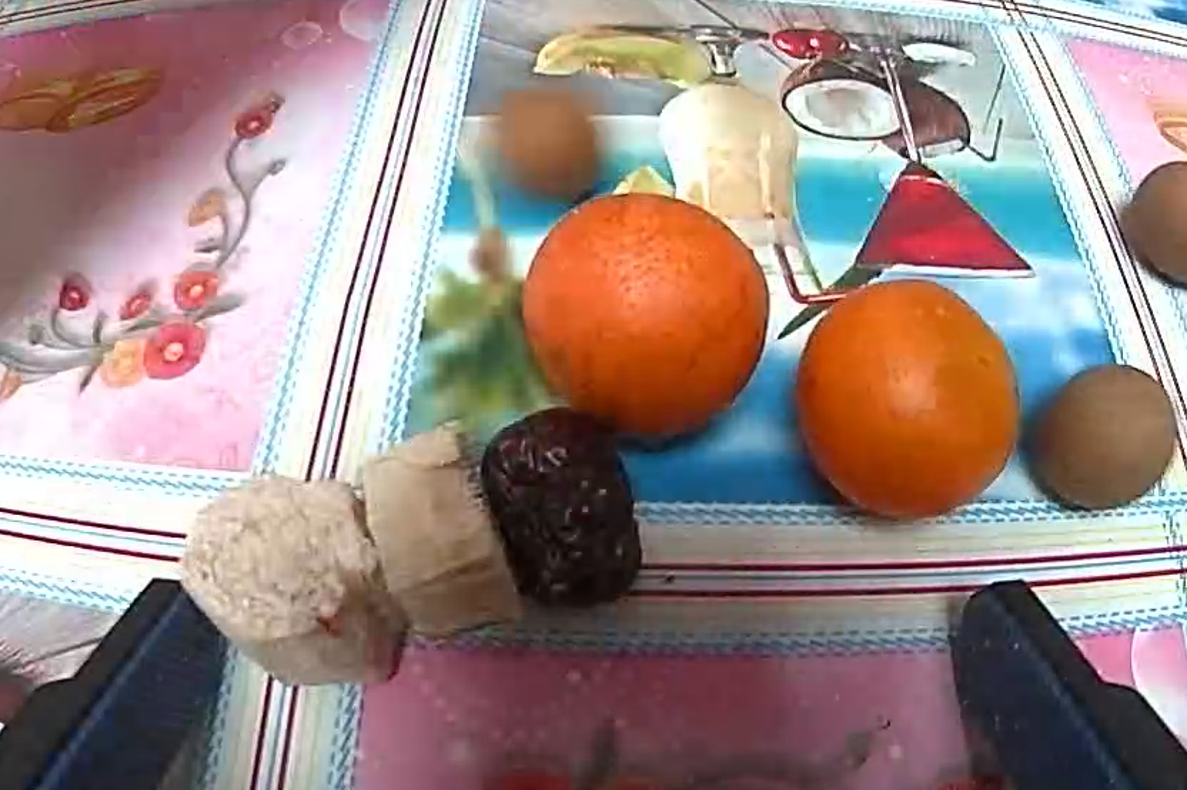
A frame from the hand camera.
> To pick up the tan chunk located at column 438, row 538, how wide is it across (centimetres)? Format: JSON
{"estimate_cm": 1.5}
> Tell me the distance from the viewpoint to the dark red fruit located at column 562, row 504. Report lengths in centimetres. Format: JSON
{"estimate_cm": 10.7}
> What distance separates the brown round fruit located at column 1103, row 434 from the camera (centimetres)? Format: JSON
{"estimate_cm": 11.2}
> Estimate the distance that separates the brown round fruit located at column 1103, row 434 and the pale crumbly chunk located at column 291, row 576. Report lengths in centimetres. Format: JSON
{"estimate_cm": 11.3}
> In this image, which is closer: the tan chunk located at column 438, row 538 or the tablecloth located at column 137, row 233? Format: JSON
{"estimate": "tan chunk"}
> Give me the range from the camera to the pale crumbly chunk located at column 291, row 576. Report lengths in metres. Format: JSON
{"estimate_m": 0.099}
